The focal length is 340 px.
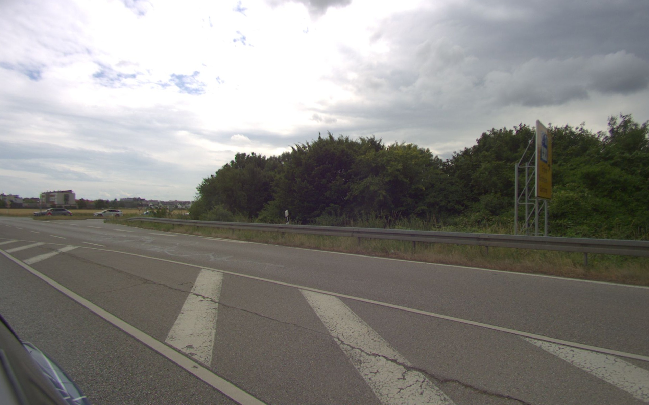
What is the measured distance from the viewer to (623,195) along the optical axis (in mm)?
14430

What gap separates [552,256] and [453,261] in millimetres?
2134

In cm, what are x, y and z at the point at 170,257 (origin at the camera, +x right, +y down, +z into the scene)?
(-443, 163, 1005)

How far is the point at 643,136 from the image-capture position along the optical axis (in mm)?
16865

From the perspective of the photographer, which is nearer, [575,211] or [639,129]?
[575,211]

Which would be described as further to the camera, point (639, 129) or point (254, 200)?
point (254, 200)

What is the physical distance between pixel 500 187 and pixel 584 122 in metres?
6.69

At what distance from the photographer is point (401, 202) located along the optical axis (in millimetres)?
20631

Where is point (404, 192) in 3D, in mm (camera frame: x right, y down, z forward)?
(5090, -511, 20305)

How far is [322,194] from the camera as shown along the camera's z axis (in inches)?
866

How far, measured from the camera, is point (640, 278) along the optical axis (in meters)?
6.30

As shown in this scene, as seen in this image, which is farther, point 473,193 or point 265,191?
point 265,191

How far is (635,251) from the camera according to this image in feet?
21.8

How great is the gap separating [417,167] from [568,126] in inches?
339

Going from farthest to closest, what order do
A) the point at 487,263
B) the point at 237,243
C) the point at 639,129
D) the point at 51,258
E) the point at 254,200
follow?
1. the point at 254,200
2. the point at 639,129
3. the point at 237,243
4. the point at 51,258
5. the point at 487,263

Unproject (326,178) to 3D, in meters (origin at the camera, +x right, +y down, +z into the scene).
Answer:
(0.49, -1.66, 25.07)

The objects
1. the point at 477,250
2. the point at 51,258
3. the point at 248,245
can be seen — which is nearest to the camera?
the point at 477,250

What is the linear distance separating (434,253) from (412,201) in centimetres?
1130

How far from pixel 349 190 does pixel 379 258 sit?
11.9m

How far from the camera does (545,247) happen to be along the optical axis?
764cm

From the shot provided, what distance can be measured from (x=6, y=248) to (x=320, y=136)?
19.2 m

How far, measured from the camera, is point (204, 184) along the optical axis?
3159 cm

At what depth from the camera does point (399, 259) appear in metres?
9.36
